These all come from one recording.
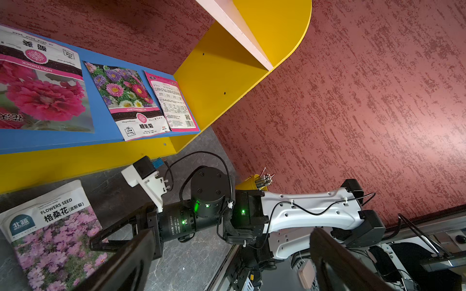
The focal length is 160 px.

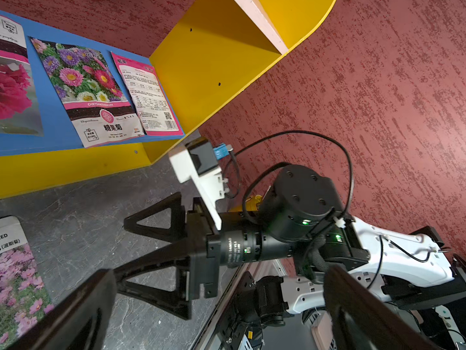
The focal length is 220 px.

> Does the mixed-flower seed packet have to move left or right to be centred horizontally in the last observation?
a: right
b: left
a
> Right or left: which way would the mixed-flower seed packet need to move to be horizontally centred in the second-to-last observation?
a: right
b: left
a
